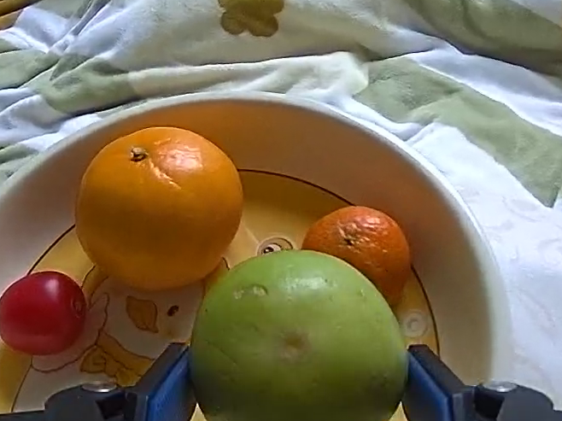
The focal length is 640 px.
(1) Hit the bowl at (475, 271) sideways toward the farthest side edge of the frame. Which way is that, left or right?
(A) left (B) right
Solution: (A)
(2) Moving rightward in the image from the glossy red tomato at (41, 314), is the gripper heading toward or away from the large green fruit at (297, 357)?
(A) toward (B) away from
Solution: (A)
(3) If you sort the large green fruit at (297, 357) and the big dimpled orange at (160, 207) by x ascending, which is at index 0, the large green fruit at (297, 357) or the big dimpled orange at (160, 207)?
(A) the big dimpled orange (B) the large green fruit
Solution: (A)
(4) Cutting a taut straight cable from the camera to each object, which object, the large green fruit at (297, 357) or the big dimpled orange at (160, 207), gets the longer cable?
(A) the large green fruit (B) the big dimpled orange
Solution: (B)
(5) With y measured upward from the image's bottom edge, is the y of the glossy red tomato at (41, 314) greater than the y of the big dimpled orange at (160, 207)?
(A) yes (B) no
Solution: (B)
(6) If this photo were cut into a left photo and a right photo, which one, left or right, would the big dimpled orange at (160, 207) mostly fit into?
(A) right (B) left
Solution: (B)
